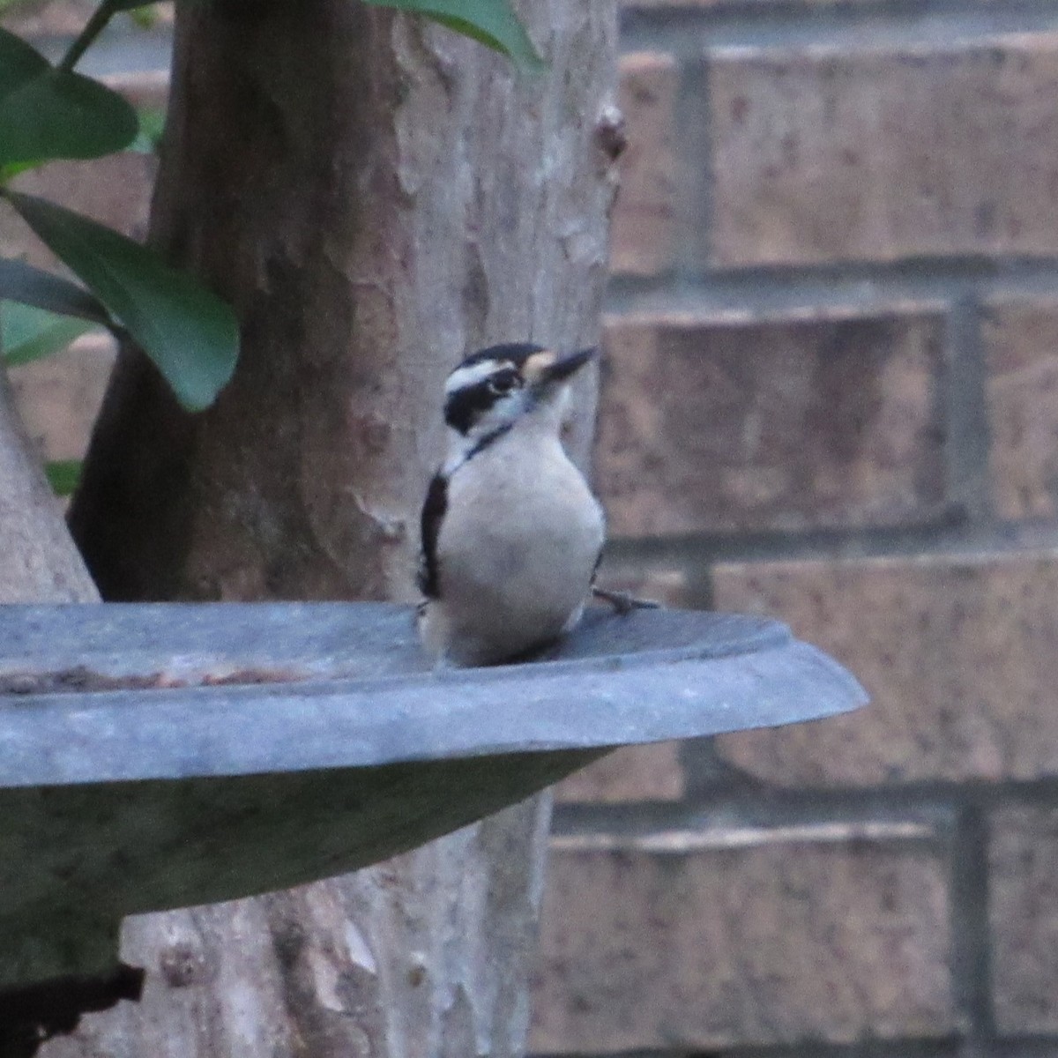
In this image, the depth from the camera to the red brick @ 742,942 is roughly 0.90 metres.
